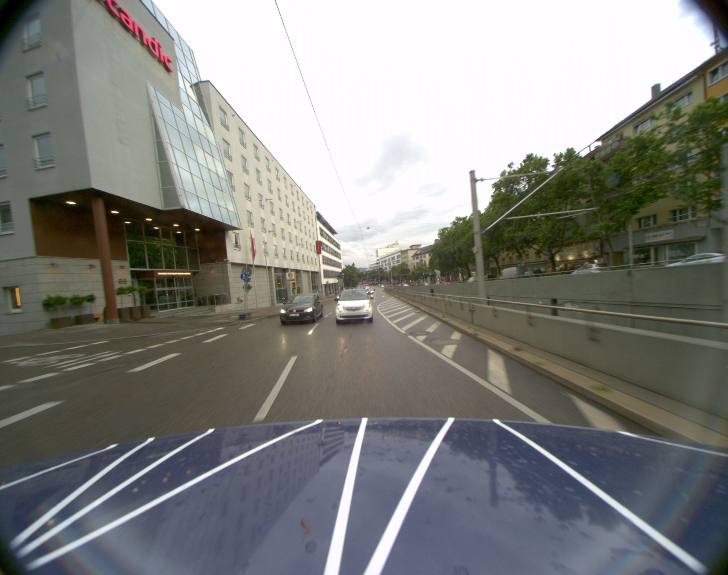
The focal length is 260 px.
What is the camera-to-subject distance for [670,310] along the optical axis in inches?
395

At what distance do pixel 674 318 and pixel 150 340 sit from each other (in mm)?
20329

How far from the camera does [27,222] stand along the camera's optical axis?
12549 millimetres

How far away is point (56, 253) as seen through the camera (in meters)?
13.3

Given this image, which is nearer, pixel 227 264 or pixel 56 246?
pixel 56 246

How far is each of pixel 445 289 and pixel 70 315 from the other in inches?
1678

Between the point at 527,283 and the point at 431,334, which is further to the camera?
the point at 527,283

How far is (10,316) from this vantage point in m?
13.1

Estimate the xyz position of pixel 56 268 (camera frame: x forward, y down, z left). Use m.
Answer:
(13.01, -1.12, 15.72)

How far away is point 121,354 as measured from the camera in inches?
299

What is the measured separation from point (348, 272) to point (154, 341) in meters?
57.3

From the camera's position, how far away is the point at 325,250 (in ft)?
218

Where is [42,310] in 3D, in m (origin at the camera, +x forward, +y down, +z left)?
(12.66, 1.01, 15.98)

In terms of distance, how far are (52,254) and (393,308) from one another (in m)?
19.5

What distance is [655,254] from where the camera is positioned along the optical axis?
31867 mm

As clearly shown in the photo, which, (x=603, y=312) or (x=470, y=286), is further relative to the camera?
(x=470, y=286)

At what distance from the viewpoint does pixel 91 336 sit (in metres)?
10.5

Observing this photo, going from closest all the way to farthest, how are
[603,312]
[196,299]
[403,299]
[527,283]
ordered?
[603,312] → [527,283] → [196,299] → [403,299]

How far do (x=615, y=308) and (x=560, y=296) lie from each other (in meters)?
3.69

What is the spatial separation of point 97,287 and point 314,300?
13.0 m

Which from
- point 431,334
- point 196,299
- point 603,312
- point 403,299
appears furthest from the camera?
point 403,299

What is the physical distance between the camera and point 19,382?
213 inches

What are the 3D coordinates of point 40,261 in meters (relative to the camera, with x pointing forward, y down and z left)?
(12.67, -1.43, 16.08)
